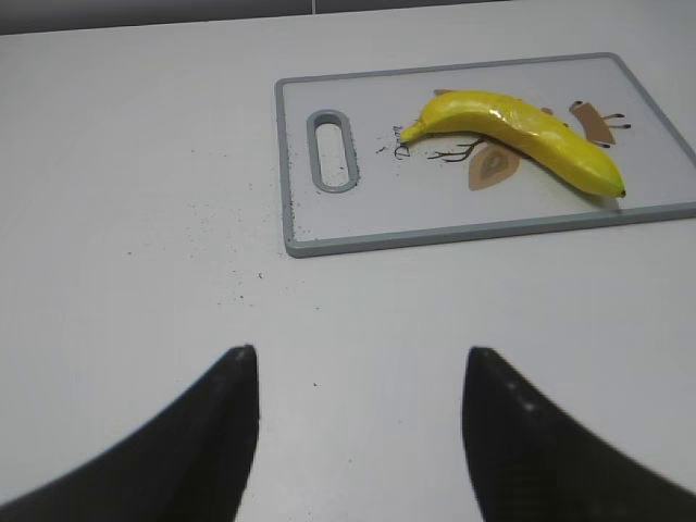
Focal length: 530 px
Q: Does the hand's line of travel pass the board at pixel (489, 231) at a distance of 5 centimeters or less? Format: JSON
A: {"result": false}
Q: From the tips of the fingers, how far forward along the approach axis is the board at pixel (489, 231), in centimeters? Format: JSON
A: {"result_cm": 29.7}
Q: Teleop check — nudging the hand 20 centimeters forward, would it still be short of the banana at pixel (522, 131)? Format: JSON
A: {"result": true}
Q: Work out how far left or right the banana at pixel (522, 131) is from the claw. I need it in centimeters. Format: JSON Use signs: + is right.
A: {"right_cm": 14.0}
